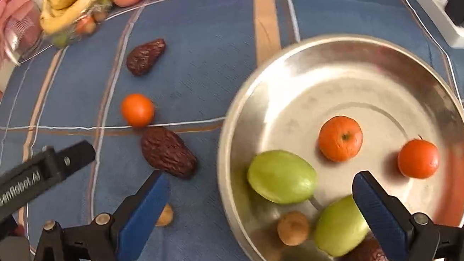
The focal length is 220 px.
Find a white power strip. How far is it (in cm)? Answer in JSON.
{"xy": [431, 0], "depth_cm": 23.2}
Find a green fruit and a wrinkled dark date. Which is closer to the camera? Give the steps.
Green fruit: at (283, 178), depth ≈ 14.4 cm
Wrinkled dark date: at (165, 151), depth ≈ 16.8 cm
Depths: 14.4 < 16.8
Closer: green fruit
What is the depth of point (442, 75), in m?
0.20
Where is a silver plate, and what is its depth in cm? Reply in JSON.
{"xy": [368, 80], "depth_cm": 20.5}
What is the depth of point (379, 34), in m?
0.22
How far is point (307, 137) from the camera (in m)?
0.19
